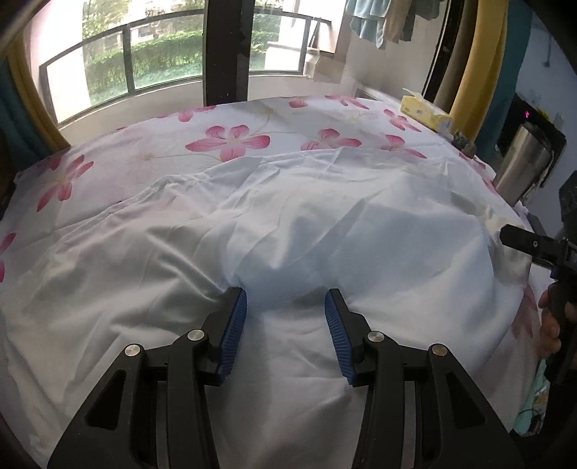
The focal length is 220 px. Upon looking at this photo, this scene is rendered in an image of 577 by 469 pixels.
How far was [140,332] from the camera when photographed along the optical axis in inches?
3.23

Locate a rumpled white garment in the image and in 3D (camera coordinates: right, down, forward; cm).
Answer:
[325, 231], at (2.2, -0.3, 12.0)

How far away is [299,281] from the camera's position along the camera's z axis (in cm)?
11.0

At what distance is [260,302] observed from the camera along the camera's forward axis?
107mm

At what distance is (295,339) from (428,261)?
0.310 feet

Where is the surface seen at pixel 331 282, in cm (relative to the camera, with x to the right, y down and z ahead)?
(2.4, 2.4, 11.3)

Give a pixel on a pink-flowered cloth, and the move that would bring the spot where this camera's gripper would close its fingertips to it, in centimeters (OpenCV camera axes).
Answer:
(231, 141), offset (-6.5, -15.0, 11.7)

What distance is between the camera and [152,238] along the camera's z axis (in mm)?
111

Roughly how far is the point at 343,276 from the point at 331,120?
11.60 inches

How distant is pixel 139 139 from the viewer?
0.802ft

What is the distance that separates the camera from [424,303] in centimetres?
10.2

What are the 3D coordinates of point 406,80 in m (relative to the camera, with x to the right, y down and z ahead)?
(0.950, -1.217, 1.230)

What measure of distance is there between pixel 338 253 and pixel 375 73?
221.5 cm

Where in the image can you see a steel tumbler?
(523, 166)

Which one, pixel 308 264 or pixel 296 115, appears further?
pixel 296 115

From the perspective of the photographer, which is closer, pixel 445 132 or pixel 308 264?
pixel 308 264

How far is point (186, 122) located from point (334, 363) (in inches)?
13.49

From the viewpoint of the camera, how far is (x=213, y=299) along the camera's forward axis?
10.1 cm

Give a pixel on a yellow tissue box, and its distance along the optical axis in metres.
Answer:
(426, 114), 0.372 metres

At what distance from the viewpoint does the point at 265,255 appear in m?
0.112

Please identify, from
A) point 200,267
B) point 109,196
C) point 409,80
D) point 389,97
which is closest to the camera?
point 200,267
